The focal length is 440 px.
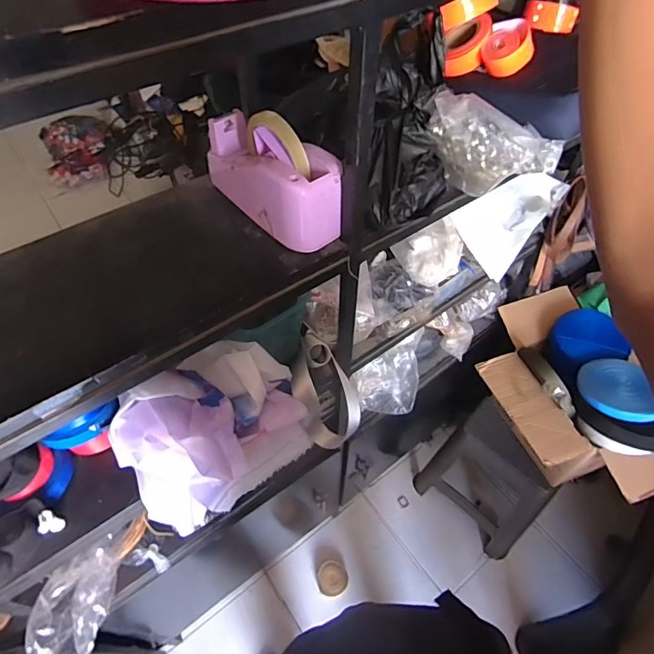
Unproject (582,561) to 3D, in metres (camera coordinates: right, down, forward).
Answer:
(0.817, 0.748, 1.396)

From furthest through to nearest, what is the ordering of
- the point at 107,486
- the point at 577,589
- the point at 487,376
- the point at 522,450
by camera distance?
1. the point at 577,589
2. the point at 522,450
3. the point at 487,376
4. the point at 107,486

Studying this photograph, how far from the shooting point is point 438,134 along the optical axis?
1.834 ft

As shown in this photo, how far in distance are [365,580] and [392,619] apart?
3.085 feet

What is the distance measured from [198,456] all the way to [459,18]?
0.62 meters

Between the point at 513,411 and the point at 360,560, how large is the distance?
753mm

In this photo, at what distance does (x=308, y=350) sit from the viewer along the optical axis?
0.71 m

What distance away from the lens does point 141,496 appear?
607mm

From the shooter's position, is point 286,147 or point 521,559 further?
point 521,559

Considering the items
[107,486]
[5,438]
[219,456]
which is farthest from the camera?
[107,486]

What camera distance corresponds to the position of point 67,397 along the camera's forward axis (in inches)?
16.11

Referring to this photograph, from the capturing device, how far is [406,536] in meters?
1.45

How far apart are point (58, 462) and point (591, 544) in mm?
1557

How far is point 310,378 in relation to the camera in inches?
27.86

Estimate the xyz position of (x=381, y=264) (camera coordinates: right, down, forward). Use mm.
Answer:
(99, -112, 788)

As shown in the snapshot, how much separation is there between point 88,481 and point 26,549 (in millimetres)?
100

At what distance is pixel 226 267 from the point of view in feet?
1.66

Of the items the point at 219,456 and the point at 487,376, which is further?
the point at 487,376

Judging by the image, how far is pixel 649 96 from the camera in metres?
0.20

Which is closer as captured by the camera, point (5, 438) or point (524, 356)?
point (5, 438)

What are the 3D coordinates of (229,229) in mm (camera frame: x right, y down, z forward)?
(-120, -120, 541)

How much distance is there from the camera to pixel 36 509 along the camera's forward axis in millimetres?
565

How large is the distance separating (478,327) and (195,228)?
0.84m
